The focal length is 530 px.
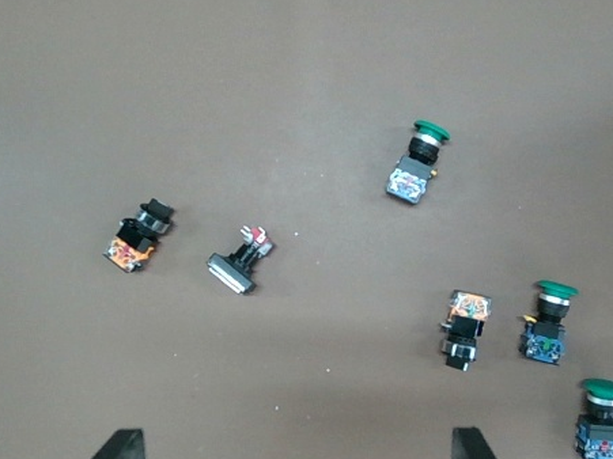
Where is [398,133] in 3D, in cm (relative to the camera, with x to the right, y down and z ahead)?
(9.5, -9.8, 54.0)

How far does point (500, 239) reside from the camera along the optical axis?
52.5 cm

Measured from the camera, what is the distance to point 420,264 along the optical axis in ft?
1.749

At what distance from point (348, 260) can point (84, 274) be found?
28.3 centimetres

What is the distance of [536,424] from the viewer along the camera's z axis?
0.514m

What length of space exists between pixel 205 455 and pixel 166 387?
83mm

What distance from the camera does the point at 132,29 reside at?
1.891 ft

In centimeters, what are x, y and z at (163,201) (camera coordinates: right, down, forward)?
(-15.0, -2.9, 56.5)

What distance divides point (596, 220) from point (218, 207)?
0.387 meters

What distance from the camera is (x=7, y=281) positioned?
58.2 cm

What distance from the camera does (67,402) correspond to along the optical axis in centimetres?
57.0

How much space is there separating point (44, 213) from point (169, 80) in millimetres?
197

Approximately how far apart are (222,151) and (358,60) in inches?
6.66

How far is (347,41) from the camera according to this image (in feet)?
1.803

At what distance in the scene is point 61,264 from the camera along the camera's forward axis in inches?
22.68

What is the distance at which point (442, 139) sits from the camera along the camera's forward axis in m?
0.513

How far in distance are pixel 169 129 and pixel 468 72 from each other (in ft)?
1.035

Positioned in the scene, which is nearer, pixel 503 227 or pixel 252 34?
pixel 503 227

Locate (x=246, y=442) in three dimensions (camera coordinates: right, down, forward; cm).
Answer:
(-6.3, 22.5, 54.7)

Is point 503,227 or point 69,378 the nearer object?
point 503,227
